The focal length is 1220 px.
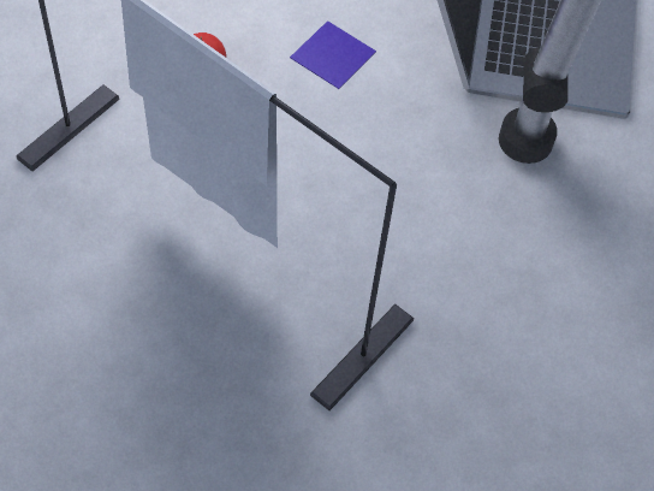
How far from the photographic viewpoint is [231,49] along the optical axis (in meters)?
1.709

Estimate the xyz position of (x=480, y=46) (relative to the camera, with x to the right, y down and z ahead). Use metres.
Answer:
(0.214, -0.279, 1.720)

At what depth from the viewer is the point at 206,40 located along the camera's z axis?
1.638 m

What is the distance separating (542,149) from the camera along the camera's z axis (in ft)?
5.278

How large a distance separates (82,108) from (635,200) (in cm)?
74.2

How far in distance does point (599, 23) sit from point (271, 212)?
0.634m

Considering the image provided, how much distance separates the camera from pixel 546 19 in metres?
1.750

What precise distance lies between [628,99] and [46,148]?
788 millimetres

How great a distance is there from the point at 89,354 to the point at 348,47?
22.77 inches

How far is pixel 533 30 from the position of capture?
5.702ft

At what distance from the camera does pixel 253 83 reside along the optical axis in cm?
119.9

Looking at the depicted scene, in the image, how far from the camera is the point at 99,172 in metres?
1.592

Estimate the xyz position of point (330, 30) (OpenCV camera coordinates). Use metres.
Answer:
(0.004, -0.304, 1.733)

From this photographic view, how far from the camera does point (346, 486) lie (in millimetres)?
1389
